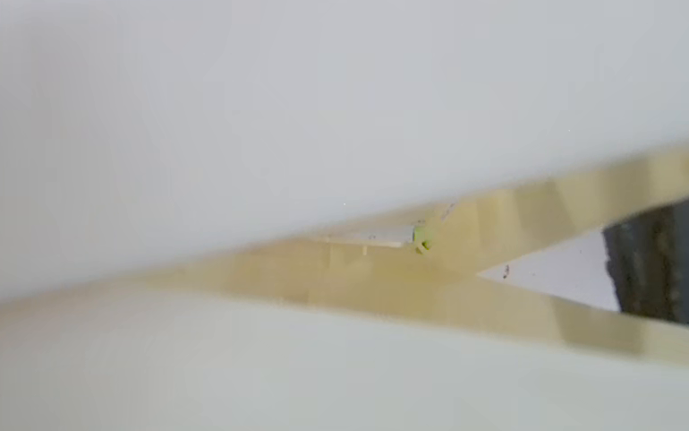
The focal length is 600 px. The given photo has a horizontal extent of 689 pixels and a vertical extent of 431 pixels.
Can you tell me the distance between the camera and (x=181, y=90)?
4.3 cm

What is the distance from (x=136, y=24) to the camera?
1.70 inches

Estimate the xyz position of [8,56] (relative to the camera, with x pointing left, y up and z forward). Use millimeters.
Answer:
(25, 11, 43)

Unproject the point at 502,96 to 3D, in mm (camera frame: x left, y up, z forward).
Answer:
(-11, 8, 43)

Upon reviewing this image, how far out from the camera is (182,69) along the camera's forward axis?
0.141 ft

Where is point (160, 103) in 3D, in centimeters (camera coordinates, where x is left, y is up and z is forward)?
(1.4, 0.8, 4.3)

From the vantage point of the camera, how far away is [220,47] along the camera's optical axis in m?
0.043

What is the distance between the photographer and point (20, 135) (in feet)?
0.141

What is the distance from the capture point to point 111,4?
4.3cm

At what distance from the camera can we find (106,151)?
0.043 meters

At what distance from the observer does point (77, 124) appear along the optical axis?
0.043m

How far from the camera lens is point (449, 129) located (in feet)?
0.140
